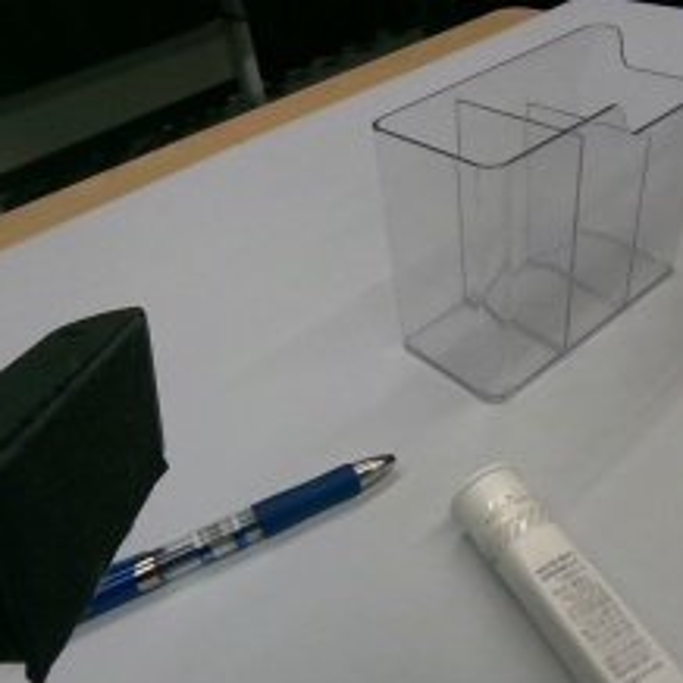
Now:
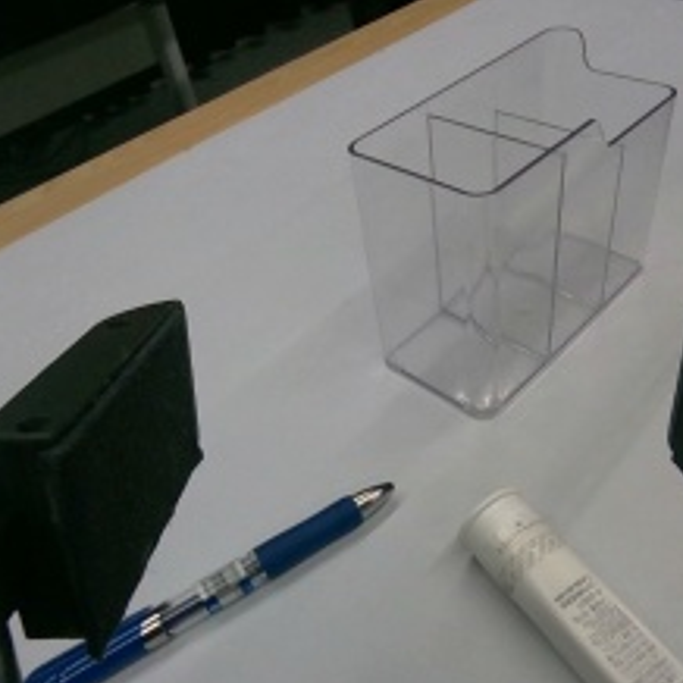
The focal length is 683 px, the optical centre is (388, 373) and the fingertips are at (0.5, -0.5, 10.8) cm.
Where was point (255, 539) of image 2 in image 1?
[254, 496]
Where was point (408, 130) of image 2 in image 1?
[435, 110]
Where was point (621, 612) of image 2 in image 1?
[603, 589]
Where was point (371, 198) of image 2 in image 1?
[394, 177]
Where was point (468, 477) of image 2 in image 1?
[471, 456]
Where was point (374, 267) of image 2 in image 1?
[396, 251]
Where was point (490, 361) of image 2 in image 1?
[506, 350]
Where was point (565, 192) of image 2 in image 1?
[584, 179]
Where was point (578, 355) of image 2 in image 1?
[597, 349]
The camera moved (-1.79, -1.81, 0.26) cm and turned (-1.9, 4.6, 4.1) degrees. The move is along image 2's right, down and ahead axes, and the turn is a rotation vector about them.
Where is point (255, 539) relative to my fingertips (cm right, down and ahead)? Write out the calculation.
In image 1: (254, 496)
Lens distortion: small
Corrected for the turn = (254, 496) rotated by (1.9, -4.6, -4.1) degrees = (206, 486)
Disparity in y = 486 - 539 = -53 px
Pixels from centre = 486 - 373 = 113 px
Depth = (focal length * move down - pixels from centre * move ahead) / disparity = (683 * (-1.81) - 113 * 0.26) / (-53) = (-1236.23 - 29.38) / (-53) = -1265.61 / (-53) = 23.9 cm
Right of the camera = (x - centre x) * depth / focal length = (255 - 388) * 23.9 / 683 = -4.7 cm
Down from the camera = (y - centre y) * depth / focal length = (539 - 373) * 23.9 / 683 = 5.8 cm
From the fingertips = (right, down, depth) - fingertips = (-4.7, 5.8, 23.9) - (0.5, -0.5, 10.8) = (-5.2, 6.3, 13.1) cm
Would closing now pinch that exact spot? no
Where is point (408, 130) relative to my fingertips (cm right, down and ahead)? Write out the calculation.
In image 1: (435, 110)
Lens distortion: small
Corrected for the turn = (435, 110) rotated by (1.9, -4.6, -4.1) degrees = (360, 83)
Disparity in x = 360 - 408 = -48 px
Pixels from centre = 360 - 388 = -28 px
Depth = (focal length * move right - pixels from centre * move ahead) / disparity = (683 * (-1.79) - (-28) * 0.26) / (-48) = (-1222.57 - (-7.28)) / (-48) = -1215.29 / (-48) = 25.3 cm
Right of the camera = (x - centre x) * depth / focal length = (408 - 388) * 25.3 / 683 = 0.7 cm
Down from the camera = (y - centre y) * depth / focal length = (130 - 373) * 25.3 / 683 = -9.0 cm
From the fingertips = (right, down, depth) - fingertips = (0.7, -9.0, 25.3) - (0.5, -0.5, 10.8) = (0.2, -8.5, 14.5) cm
Would closing now pinch that exact spot? no
